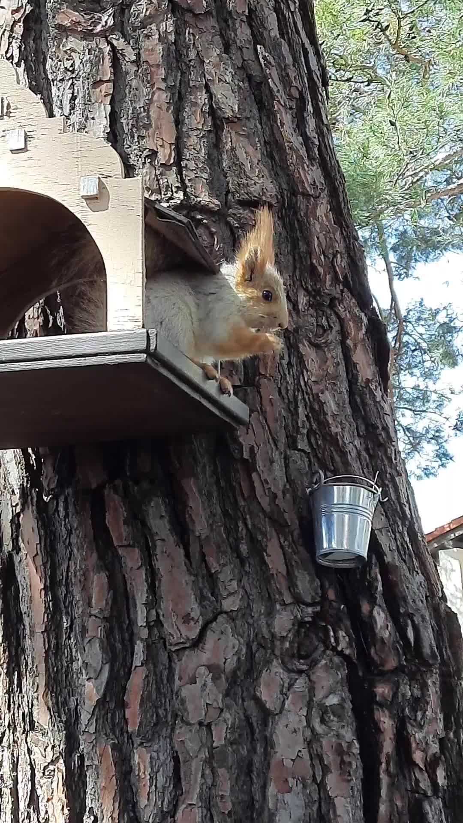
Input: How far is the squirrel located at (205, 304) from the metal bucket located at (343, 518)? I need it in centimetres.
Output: 21
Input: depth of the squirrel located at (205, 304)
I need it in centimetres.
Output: 118
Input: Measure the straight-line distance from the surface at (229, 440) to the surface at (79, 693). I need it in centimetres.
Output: 25
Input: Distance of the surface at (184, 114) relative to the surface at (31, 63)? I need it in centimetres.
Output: 15
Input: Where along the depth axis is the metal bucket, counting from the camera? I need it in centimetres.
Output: 117
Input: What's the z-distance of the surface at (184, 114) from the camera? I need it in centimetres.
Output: 129
